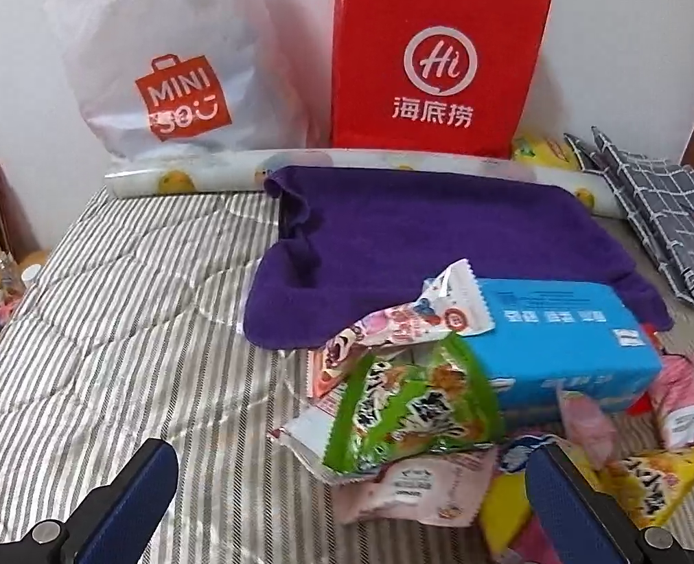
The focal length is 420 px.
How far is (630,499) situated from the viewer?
0.163 metres

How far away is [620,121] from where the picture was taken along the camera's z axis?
1.901 ft

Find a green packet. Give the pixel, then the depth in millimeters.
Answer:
(415, 407), 173 millimeters

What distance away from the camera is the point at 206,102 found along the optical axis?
406 millimetres

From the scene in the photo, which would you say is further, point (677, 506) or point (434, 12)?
point (434, 12)

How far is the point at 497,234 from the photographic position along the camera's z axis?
0.418 meters

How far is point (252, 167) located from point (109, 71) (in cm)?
20.2

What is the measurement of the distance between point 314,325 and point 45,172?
60.5cm

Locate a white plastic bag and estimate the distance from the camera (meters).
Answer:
[175, 42], 0.349 meters

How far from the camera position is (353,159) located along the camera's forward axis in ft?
1.452

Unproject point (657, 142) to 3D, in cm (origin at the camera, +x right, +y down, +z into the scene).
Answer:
(57.1, -27.7, 60.1)

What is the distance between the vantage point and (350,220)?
416 mm

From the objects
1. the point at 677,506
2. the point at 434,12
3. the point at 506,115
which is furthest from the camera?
the point at 506,115

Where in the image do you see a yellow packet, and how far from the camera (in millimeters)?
(662, 479), 160 millimeters

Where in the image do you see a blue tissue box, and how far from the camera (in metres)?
[563,338], 0.225 metres

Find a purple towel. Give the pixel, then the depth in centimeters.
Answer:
(432,242), 39.8 centimeters

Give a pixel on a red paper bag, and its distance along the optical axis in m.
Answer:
[436,56], 0.424 m

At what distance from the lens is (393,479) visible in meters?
0.187

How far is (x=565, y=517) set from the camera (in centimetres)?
7.8

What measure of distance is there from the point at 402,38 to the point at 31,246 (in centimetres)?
73.2

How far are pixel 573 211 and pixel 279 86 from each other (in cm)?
36.1

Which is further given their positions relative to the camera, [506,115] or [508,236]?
[506,115]

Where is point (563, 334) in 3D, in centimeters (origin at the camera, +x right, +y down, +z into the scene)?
(12.9, 2.9, 22.7)
